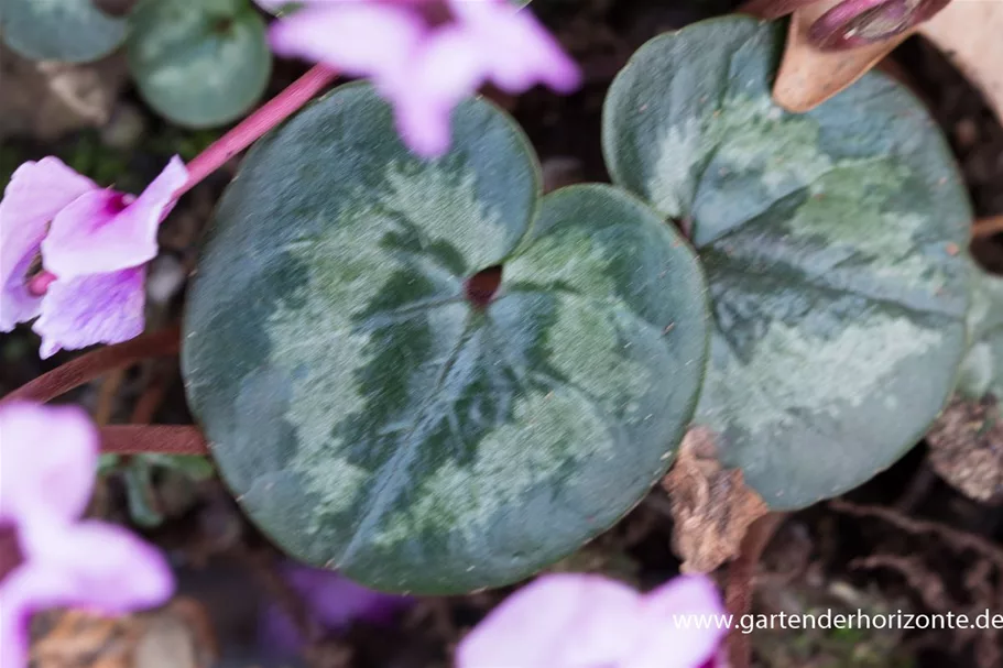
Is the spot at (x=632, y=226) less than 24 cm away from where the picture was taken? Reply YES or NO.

YES.

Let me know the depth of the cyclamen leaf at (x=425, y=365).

12.7 cm.

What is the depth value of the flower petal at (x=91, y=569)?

10.1 cm.

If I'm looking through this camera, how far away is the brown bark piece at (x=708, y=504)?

13.2 cm.

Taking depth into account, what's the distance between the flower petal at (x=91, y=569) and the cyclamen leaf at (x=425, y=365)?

3.8 cm.

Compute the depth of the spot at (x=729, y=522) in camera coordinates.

13.3 cm.

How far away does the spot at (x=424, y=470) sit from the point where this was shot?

12.5 cm.

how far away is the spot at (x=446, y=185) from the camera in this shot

12.8 cm.

